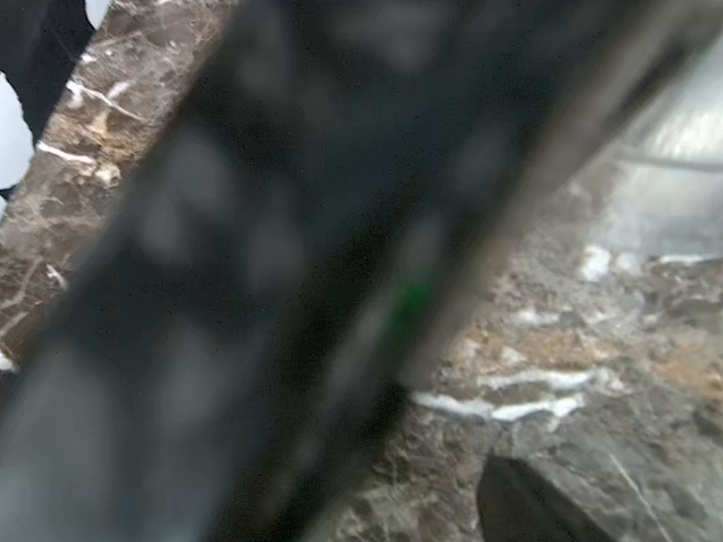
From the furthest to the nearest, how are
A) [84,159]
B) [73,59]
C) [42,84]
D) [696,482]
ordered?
[73,59]
[42,84]
[84,159]
[696,482]

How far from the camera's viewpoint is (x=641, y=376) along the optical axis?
0.618 ft

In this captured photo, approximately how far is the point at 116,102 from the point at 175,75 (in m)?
0.04

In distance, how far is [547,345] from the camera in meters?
0.19

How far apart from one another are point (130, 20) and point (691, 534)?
1.095 ft

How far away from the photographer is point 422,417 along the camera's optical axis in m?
0.19

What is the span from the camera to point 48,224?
0.737ft

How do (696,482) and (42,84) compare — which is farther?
(42,84)

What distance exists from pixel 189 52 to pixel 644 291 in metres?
0.23

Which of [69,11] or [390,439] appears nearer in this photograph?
[390,439]

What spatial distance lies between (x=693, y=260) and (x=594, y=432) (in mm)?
66

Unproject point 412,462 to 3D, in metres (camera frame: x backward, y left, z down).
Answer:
(-0.181, -0.014, 0.060)

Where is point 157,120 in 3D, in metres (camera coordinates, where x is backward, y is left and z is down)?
(-0.241, 0.111, -0.077)

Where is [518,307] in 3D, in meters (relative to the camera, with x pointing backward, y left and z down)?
(-0.197, -0.052, 0.011)

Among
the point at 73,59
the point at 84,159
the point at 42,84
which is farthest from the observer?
the point at 73,59

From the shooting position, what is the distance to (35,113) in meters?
0.29

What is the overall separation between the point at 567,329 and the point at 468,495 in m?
0.06

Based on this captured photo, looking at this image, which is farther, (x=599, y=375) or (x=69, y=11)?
(x=69, y=11)

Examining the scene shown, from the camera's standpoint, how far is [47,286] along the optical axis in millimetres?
212

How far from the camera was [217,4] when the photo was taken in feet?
0.88

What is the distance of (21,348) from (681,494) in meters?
0.25

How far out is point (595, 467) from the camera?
0.589 feet

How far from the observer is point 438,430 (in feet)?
0.60
